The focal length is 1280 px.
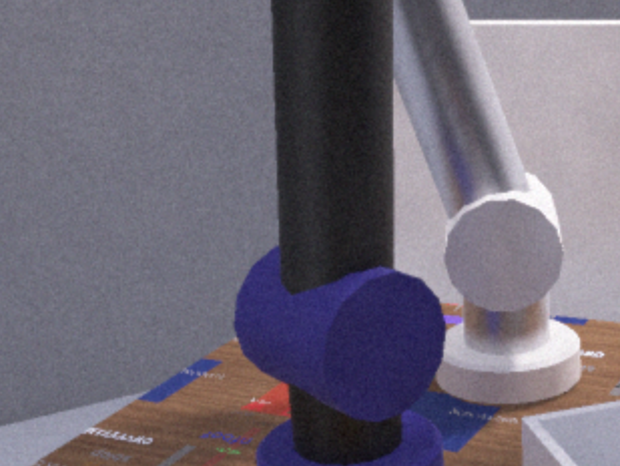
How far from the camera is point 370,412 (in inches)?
32.27

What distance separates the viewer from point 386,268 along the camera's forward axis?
0.823m

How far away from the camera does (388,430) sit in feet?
2.799

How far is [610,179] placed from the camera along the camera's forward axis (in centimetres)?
121.1

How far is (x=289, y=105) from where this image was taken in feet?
2.623

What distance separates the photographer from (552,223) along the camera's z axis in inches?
37.58

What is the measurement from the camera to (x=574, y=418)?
31.43 inches
